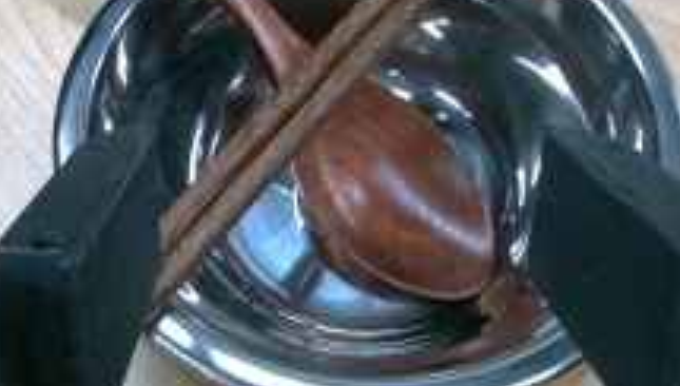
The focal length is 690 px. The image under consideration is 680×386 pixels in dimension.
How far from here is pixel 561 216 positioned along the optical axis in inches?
3.75

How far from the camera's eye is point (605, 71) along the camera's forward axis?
0.162 meters

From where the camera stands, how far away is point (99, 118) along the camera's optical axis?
0.151 m

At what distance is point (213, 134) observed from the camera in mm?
178

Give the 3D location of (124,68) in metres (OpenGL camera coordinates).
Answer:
(-0.052, 0.030, -0.160)

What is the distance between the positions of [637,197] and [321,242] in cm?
10.4

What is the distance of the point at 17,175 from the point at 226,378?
11.1 cm

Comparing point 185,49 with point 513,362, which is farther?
point 185,49

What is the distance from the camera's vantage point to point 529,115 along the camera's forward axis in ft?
0.584

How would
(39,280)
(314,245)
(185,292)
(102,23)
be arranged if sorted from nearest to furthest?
(39,280) < (185,292) < (102,23) < (314,245)

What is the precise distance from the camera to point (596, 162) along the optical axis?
0.090m

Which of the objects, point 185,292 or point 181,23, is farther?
point 181,23

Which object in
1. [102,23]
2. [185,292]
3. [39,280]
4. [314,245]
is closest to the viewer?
[39,280]

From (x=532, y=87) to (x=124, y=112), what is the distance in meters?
0.102

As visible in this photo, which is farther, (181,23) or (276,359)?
(181,23)

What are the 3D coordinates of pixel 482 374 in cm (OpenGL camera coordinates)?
(2.4, -3.1, -12.4)

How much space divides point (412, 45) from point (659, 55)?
62mm

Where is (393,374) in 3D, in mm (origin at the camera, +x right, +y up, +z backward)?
(9, -31, -125)

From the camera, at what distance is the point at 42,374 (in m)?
0.069

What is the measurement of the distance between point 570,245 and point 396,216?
0.254 feet

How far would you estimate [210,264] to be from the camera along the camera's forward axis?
6.60 inches

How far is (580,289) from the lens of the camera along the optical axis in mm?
92

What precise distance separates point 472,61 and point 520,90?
0.015m
